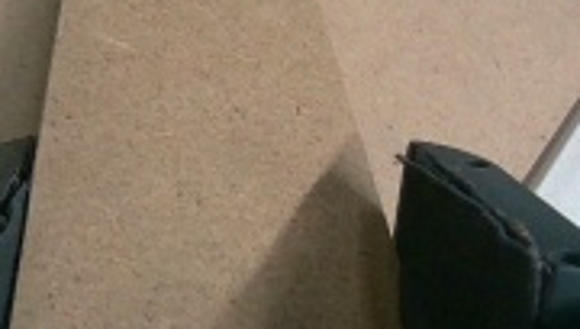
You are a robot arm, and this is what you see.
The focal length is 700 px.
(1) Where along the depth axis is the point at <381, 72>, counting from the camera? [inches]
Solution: 6.2 inches
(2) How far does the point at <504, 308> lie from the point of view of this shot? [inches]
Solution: 3.0 inches
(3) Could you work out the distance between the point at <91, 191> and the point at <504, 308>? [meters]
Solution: 0.047 meters
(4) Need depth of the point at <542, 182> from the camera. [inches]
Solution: 6.5 inches
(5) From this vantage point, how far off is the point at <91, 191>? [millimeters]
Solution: 81 millimeters
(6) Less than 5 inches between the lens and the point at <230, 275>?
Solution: yes
